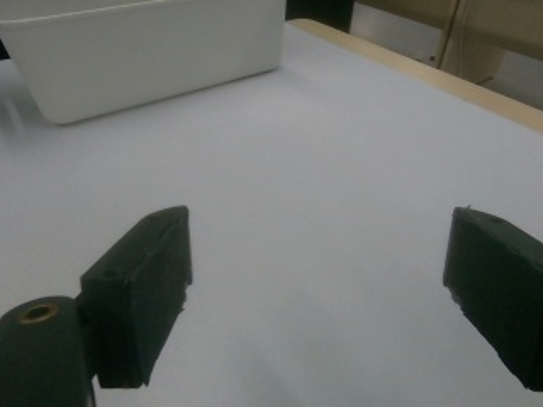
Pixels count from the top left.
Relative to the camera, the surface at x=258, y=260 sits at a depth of 23.2 cm.
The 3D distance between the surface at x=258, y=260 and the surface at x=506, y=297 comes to 16.6 cm.
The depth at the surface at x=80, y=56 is 32.0 cm.
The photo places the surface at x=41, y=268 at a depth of 22.8 cm.
